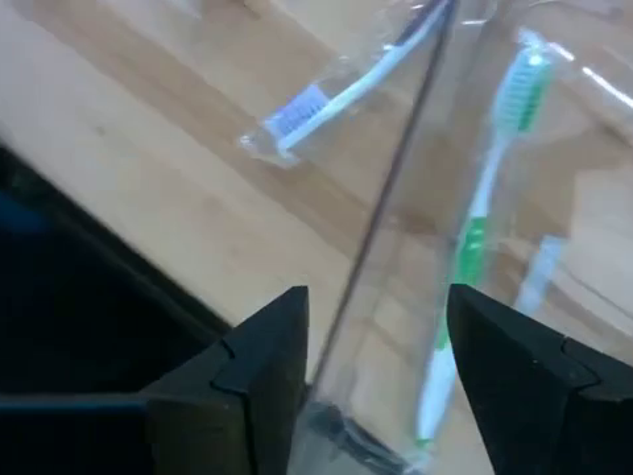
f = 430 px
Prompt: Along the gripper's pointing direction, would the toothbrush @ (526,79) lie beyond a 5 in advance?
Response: No.

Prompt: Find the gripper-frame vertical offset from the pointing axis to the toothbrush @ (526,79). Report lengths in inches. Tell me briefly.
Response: Move 2.1 in up.

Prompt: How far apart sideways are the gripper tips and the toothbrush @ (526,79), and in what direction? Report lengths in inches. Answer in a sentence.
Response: The lateral shift required before the jaws line up with the toothbrush @ (526,79) is 2.1 in right.

